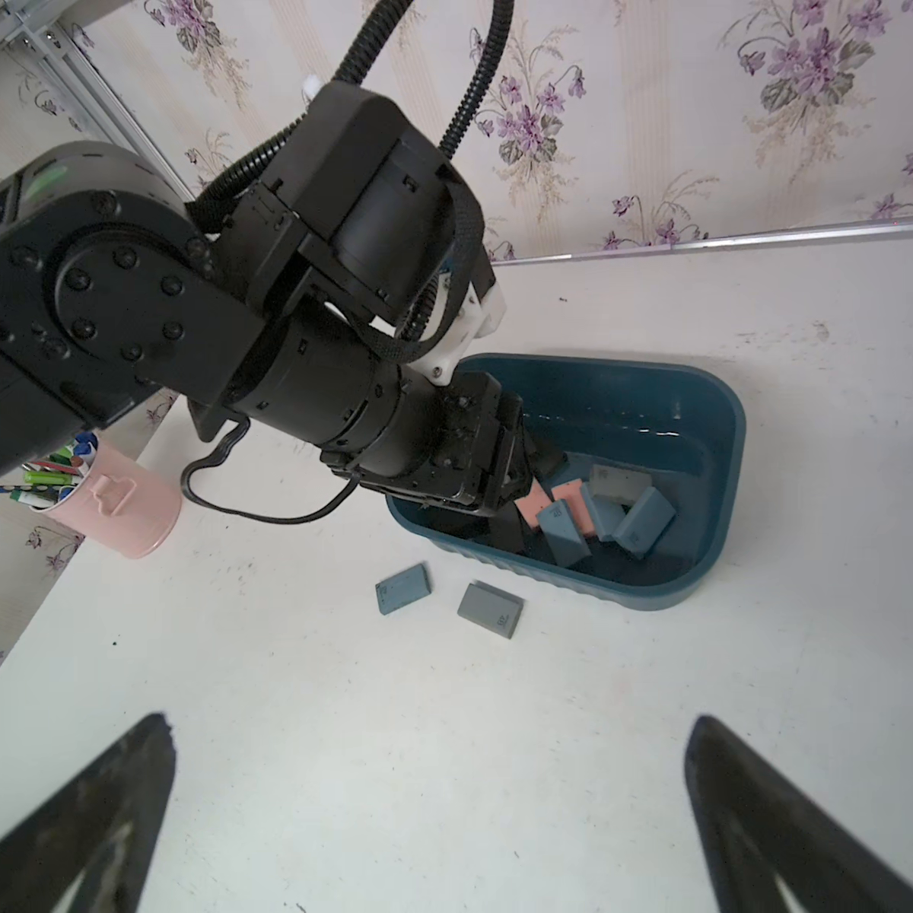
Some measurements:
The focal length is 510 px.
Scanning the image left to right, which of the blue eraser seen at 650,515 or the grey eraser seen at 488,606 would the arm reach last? the blue eraser
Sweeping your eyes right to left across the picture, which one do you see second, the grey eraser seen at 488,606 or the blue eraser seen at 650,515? the grey eraser
